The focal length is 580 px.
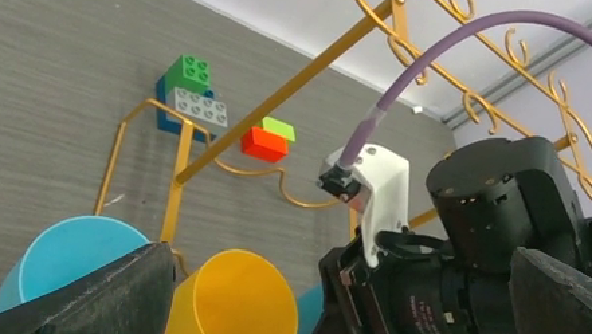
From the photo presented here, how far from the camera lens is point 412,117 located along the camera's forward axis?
105.2 centimetres

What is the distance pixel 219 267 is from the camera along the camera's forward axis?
0.413 metres

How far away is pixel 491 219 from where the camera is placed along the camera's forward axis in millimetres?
288

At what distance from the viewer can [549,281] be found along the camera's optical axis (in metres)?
0.114

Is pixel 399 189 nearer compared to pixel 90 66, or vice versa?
pixel 399 189

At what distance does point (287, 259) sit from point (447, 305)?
0.347 m

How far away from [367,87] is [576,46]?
14.80 inches

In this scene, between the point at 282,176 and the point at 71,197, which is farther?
the point at 282,176

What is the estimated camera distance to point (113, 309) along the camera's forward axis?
11.5cm

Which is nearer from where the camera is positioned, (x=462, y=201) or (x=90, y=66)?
(x=462, y=201)

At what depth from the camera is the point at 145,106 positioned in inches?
25.50

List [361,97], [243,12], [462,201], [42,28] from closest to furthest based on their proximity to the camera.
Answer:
[462,201] < [42,28] < [243,12] < [361,97]

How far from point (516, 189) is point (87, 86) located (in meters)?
0.469

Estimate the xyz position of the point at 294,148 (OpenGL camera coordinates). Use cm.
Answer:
(0.1, 2.4, -77.8)

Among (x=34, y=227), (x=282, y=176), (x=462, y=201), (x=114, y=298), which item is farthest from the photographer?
(x=282, y=176)

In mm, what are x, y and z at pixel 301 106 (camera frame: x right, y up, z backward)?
(10, 86, -839)

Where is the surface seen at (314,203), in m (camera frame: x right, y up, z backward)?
(0.027, -0.047, -0.751)

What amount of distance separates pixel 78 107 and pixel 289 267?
0.279 metres

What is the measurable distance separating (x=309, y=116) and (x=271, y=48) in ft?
0.375

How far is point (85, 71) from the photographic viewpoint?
0.620m

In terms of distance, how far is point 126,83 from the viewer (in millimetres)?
647

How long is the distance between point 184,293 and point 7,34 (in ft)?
1.171

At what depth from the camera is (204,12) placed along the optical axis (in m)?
0.797
